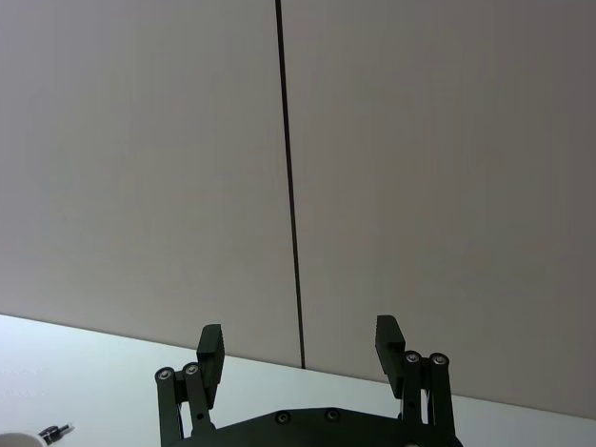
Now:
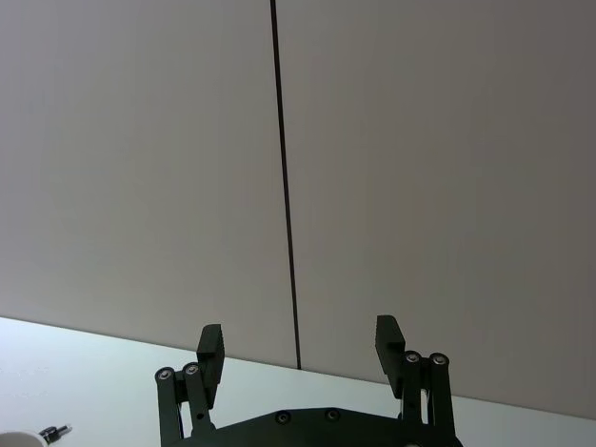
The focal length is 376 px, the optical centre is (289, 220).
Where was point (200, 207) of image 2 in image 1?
[203, 205]
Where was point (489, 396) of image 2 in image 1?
[493, 396]
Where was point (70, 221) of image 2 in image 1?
[72, 219]
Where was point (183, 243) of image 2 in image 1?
[185, 241]
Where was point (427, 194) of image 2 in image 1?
[434, 193]
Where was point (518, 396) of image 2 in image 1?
[522, 397]
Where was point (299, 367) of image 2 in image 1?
[303, 366]
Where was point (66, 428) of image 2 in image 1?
[67, 427]
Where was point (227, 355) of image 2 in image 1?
[229, 355]
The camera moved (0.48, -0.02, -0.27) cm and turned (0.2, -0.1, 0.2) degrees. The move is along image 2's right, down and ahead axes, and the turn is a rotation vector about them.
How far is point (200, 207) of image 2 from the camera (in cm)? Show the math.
Same point in image 1: (203, 205)
Lens distortion: small
Without the rotation = (203, 205) rotated by (-0.2, 0.1, -0.2) degrees = (204, 207)
Shift in x = 204 - 200 = 4 px, too small to triangulate
Depth: about 38.6 cm
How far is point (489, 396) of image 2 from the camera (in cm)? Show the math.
Same point in image 1: (493, 396)
Lens distortion: small
Without the rotation = (493, 396) rotated by (-0.2, 0.1, -0.2) degrees = (495, 397)
Shift in x = 495 - 489 = 6 px, too small to triangulate
Depth: about 39.8 cm
